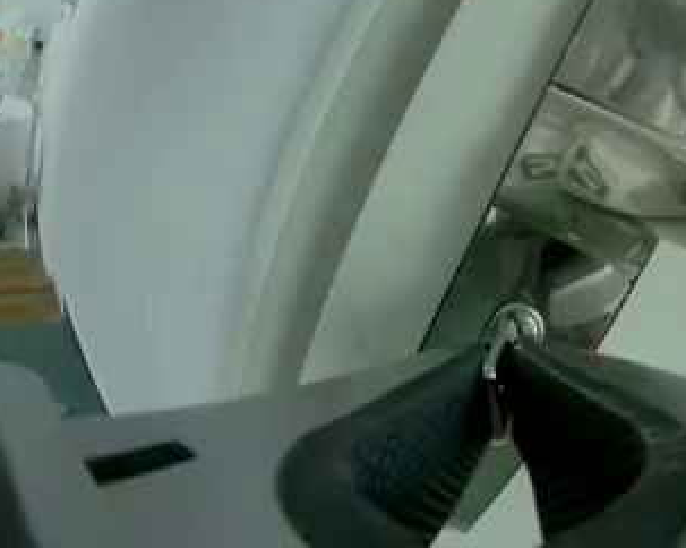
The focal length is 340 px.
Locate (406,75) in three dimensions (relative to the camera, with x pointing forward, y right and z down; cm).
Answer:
(17.9, 3.0, -11.4)

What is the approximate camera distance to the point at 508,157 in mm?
120

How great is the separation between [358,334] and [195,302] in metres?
0.267

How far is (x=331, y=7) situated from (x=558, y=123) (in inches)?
8.29

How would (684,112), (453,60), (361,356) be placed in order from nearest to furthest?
1. (684,112)
2. (453,60)
3. (361,356)

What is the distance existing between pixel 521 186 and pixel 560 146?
0.075 ft

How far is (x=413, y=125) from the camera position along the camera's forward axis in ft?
0.477

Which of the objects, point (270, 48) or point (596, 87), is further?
point (270, 48)

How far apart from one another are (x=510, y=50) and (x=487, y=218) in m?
0.074

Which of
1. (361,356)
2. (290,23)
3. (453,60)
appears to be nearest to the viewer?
(453,60)

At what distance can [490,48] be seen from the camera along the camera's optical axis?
116 mm

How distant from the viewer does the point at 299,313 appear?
0.280 m

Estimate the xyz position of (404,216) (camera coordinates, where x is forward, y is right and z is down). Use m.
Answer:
(0.156, 0.027, -0.026)

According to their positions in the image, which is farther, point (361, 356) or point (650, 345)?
point (361, 356)

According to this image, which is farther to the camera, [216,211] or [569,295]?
[216,211]

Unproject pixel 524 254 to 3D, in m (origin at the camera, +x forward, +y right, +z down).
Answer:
(0.125, 0.070, -0.005)

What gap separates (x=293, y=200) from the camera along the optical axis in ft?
0.834

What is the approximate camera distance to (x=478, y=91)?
0.123 meters

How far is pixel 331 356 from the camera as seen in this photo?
0.202m

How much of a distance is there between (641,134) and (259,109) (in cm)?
28.6

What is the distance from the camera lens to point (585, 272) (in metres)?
0.112

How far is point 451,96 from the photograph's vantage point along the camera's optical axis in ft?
0.430

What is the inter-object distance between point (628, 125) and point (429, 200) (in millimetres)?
90
